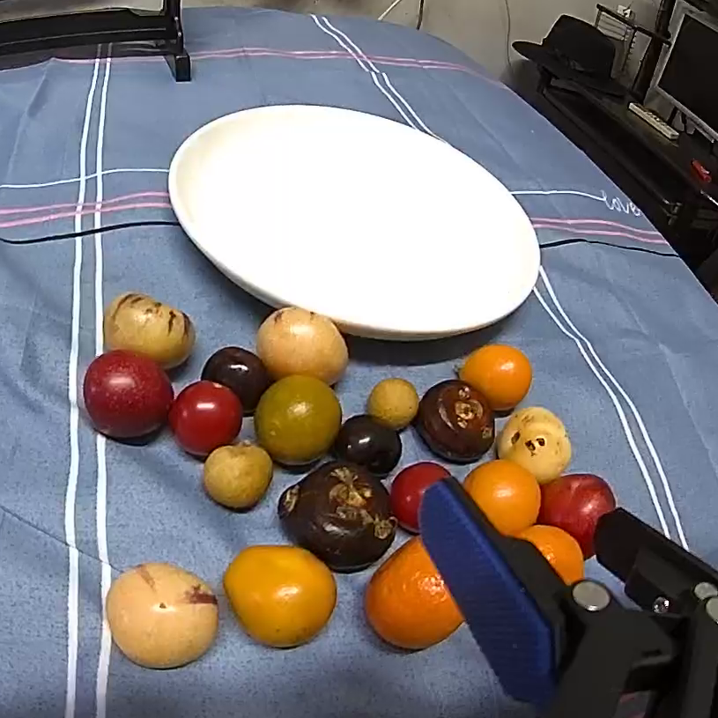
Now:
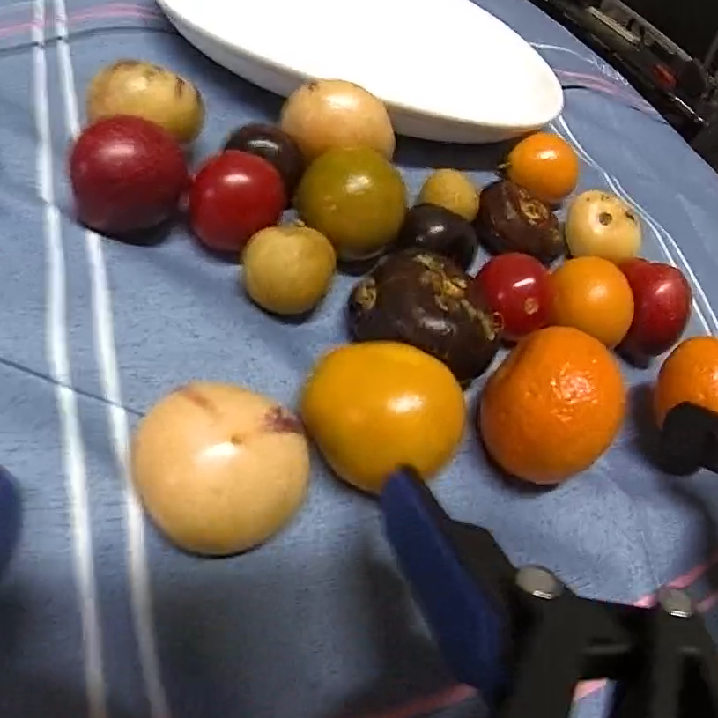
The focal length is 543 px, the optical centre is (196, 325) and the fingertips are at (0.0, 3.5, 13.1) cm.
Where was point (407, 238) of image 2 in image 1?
[339, 447]
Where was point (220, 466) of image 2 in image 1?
[152, 621]
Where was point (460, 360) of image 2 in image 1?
[350, 555]
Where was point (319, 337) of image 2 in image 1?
[256, 524]
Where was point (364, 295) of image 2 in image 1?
[288, 500]
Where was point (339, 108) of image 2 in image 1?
[296, 340]
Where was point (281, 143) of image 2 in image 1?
[250, 365]
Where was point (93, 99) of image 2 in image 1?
[107, 327]
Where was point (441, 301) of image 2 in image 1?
[342, 511]
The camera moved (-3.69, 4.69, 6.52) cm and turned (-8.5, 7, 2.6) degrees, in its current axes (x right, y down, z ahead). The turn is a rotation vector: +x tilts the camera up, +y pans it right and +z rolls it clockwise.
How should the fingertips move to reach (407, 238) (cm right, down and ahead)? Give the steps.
Match in image 1: (339, 447)
Lens distortion: large, but it mostly cancels out here
Without the rotation = (339, 447) rotated by (8.5, -7, -2.6) degrees = (271, 358)
Parallax in x = 271 - 407 = -136 px
Pixels from centre = 271 - 196 = 75 px
Depth = (focal length · move right - pixels from centre · move ahead) / parallax = (543 · (-3.69) - 75 · 6.52) / (-136) = (-2003.67 - 489) / (-136) = -2492.67 / (-136) = 18.3 cm
Right of the camera ≈ 7.6 cm
Down from the camera ≈ -3.2 cm
From the fingertips = (right, down, depth) - fingertips = (7.6, -3.2, 18.3) - (0.0, 3.5, 13.1) = (7.6, -6.7, 5.2) cm
Would the fingertips close on that exact spot? no
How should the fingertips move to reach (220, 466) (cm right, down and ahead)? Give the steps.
Match in image 1: (152, 621)
Lens distortion: large, but it mostly cancels out here
Without the rotation = (152, 621) rotated by (8.5, -7, -2.6) degrees = (100, 530)
Parallax in x = 100 - 220 = -120 px
Pixels from centre = 100 - 196 = -96 px
Depth = (focal length · move right - pixels from centre · move ahead) / parallax = (543 · (-3.69) - (-96) · 6.52) / (-120) = (-2003.67 - (-625.92)) / (-120) = -1377.75 / (-120) = 11.5 cm
Right of the camera = (x - centre x) · depth / focal length = (220 - 196) · 11.5 / 543 = 0.5 cm
Down from the camera = (y - centre y) · depth / focal length = (466 - 325) · 11.5 / 543 = 3.0 cm
From the fingertips = (right, down, depth) - fingertips = (0.5, 3.0, 11.5) - (0.0, 3.5, 13.1) = (0.5, -0.5, -1.6) cm
Would the fingertips close on that exact spot? yes
